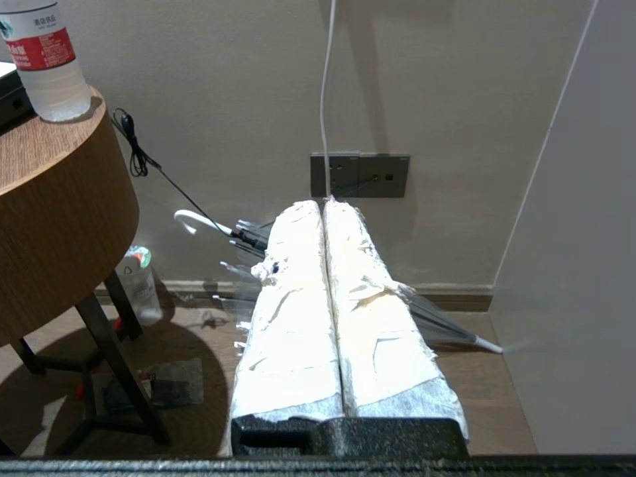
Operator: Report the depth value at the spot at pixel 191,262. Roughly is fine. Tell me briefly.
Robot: Measured from the camera, the spot at pixel 191,262 is 96 centimeters away.
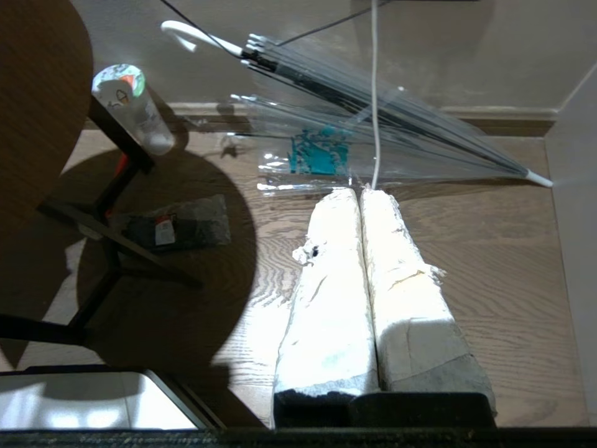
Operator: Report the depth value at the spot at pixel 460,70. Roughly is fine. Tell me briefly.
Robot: Measured from the camera, the spot at pixel 460,70 is 66 centimeters away.
